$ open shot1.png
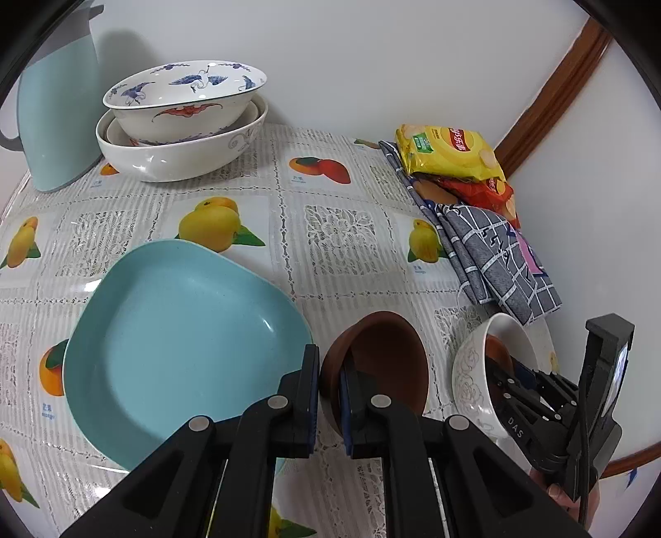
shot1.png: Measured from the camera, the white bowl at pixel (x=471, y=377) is 6.7 inches away.
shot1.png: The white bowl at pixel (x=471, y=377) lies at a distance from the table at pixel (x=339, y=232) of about 7.2 inches.
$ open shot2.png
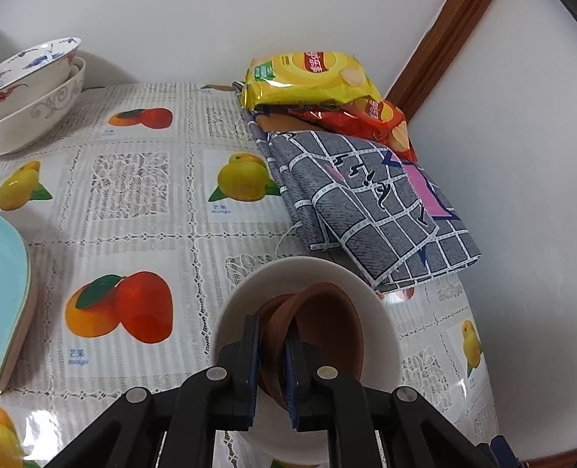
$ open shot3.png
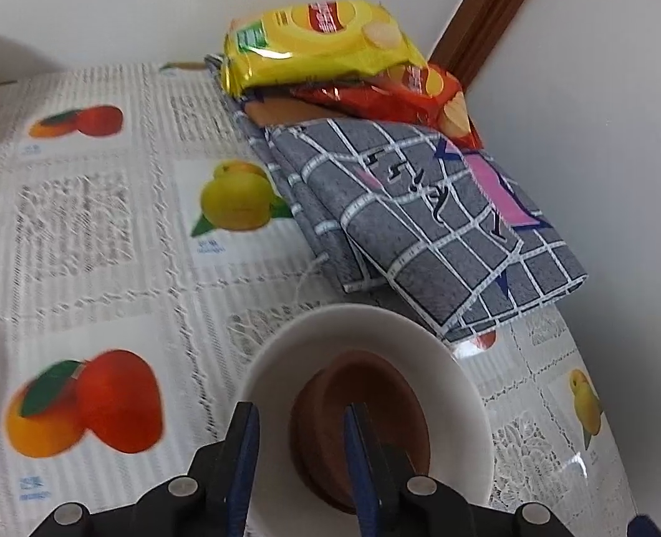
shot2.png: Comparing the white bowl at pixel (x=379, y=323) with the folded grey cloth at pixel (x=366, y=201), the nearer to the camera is the white bowl.
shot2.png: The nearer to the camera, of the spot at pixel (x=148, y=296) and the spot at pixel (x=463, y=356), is the spot at pixel (x=148, y=296).
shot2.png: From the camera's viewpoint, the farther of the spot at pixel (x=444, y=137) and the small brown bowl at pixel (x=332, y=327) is the spot at pixel (x=444, y=137).
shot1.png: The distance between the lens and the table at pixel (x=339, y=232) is 10.0 inches.
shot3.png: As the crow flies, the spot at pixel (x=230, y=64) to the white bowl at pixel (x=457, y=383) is 12.0 inches.
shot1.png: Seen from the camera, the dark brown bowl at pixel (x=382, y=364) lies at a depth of 5.1 inches.
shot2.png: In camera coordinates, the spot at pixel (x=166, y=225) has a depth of 7.8 inches.
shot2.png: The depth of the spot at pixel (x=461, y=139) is 16.0 inches.
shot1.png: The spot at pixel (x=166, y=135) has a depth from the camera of 6.2 inches.
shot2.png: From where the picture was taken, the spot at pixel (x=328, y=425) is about 2.3 inches away.
